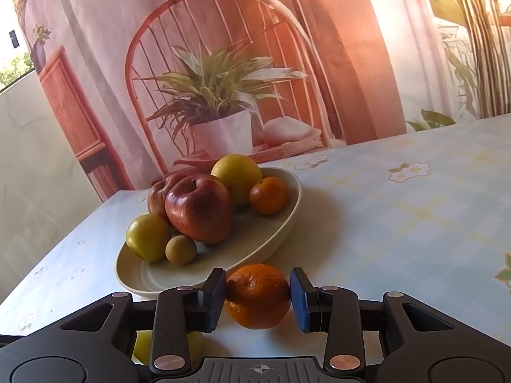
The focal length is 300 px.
How wide do my fingers need to spread to hold the small tangerine near (268, 194)? A rough figure will do. Say it as you would aloud.
thirty-eight millimetres
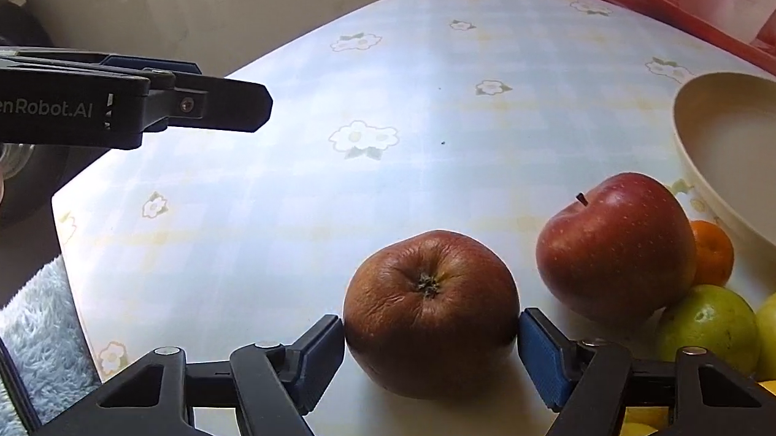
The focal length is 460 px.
How wide do my fingers need to spread to hold the wrinkled brown apple near (431, 307)? A rough figure will do. Say it as you would aloud.
fifty millimetres
